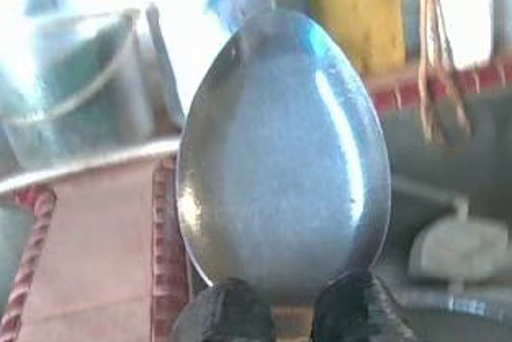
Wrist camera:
The span of the metal spoon from edge to edge is 4 cm.
